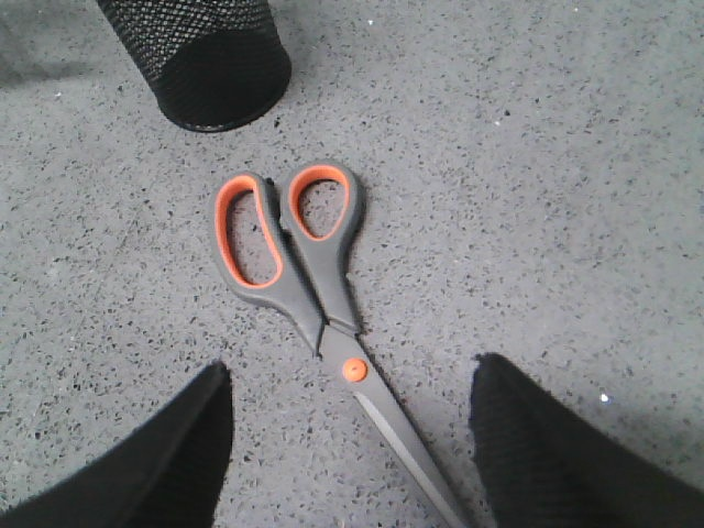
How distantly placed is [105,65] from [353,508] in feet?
1.020

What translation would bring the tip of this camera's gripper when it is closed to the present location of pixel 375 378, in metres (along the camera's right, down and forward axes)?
(0.007, 0.020, 0.103)

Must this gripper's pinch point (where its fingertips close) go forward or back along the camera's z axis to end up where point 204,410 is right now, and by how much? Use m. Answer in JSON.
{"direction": "back", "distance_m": 0.026}

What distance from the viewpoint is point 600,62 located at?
11.48 inches

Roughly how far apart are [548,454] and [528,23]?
296 millimetres

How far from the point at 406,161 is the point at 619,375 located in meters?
0.140

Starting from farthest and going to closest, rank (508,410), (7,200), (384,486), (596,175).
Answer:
(7,200) → (596,175) → (384,486) → (508,410)

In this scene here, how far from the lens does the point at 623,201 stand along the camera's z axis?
0.248 metres

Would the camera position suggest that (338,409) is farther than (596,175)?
No

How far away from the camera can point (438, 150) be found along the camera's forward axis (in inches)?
11.01

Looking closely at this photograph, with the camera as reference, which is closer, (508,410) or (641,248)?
(508,410)

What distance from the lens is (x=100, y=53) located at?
0.361m

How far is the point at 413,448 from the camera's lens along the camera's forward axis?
0.206 meters

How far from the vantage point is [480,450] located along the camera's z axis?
0.112 metres

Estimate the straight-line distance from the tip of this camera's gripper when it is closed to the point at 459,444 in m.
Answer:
0.108

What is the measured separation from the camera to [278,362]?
0.775ft

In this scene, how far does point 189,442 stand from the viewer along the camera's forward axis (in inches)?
3.35

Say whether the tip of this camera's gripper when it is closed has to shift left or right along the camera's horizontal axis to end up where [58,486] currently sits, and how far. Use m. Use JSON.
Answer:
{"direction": "left", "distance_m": 0.040}

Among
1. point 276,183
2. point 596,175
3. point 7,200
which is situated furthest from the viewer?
point 7,200

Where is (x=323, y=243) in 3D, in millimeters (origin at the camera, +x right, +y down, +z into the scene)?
(-15, -4, 250)

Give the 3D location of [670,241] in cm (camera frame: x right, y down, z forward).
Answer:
(13.6, -0.5, 23.5)

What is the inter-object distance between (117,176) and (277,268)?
124 millimetres

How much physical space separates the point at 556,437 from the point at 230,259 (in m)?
0.200

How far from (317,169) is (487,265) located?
0.316 ft

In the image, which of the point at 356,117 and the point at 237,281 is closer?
the point at 237,281

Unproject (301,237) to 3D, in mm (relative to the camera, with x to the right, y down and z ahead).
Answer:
(-26, -7, 253)

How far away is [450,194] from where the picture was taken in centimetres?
26.5
